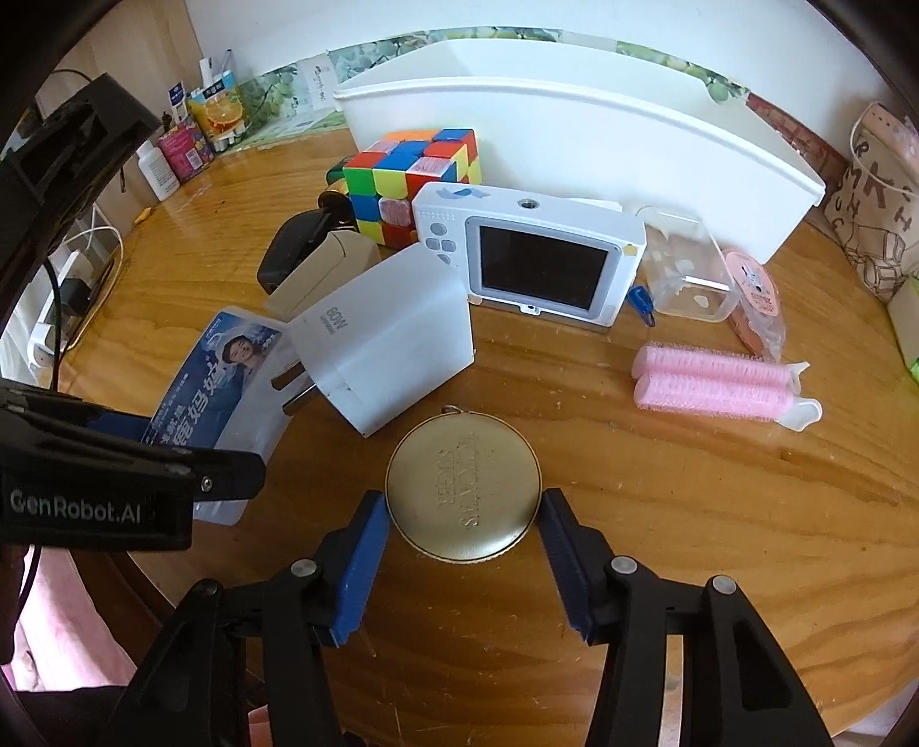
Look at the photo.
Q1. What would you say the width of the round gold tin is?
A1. Roughly 5.1 cm.

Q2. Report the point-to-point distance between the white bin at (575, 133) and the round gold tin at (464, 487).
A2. Roughly 18.1 cm.

